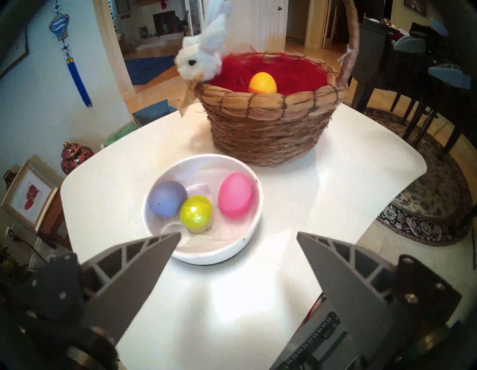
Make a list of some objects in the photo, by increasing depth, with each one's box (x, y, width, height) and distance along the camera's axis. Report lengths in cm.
yellow green egg: [179, 195, 34, 38]; 19.0 cm
purple egg: [148, 181, 39, 38]; 19.3 cm
pink egg: [218, 173, 35, 47]; 20.3 cm
white bunny plush: [175, 14, 51, 68]; 21.2 cm
brown wicker basket: [195, 0, 164, 166]; 23.1 cm
orange egg: [248, 72, 29, 22]; 23.3 cm
white bowl: [142, 154, 121, 111]; 25.1 cm

